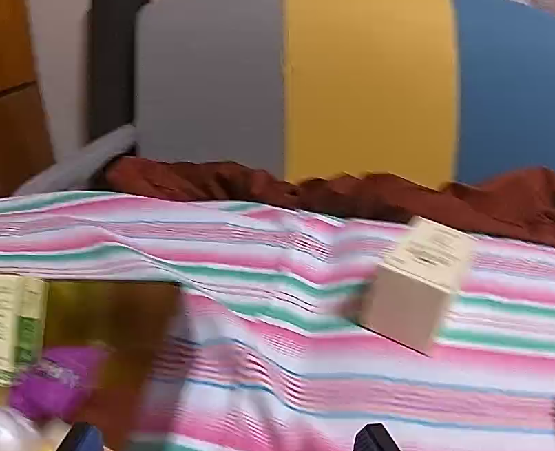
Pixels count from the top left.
The depth of the spot at pixel (x=390, y=159) is 35.9 inches.
The depth of the spot at pixel (x=282, y=252) is 14.7 inches.
The depth of the spot at pixel (x=429, y=392) is 9.0 inches.
The depth of the spot at pixel (x=278, y=320) is 11.4 inches.
The depth of the spot at pixel (x=224, y=82) is 37.1 inches.
